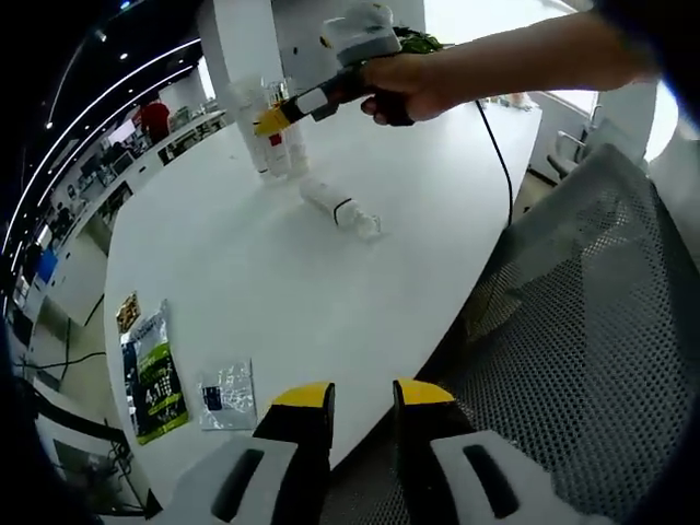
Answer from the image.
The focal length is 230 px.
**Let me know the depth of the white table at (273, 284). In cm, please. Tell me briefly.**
The white table at (273, 284) sits 22 centimetres from the camera.

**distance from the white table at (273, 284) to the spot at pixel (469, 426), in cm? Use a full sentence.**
As the crow flies, the white table at (273, 284) to the spot at pixel (469, 426) is 21 centimetres.

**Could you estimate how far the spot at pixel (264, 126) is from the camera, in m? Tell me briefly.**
The spot at pixel (264, 126) sits 0.20 metres from the camera.

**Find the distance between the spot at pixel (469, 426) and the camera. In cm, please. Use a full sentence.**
Looking through the camera, the spot at pixel (469, 426) is about 7 centimetres away.

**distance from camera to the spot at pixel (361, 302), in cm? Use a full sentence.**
Relative to the camera, the spot at pixel (361, 302) sits at a depth of 20 centimetres.

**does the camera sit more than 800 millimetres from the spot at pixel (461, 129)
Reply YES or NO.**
NO.

